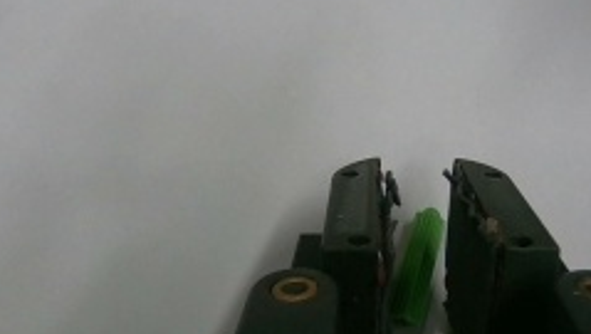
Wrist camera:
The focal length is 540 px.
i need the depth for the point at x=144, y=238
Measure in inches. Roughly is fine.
Around 4 inches.
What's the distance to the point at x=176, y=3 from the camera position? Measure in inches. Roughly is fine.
It's 5 inches away.
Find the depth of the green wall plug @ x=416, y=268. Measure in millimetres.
About 105 millimetres.
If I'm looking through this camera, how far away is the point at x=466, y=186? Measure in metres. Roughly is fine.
Around 0.09 metres.
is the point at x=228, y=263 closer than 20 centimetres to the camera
yes
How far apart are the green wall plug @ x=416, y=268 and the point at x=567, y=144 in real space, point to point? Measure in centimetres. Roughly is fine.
It's about 5 centimetres.
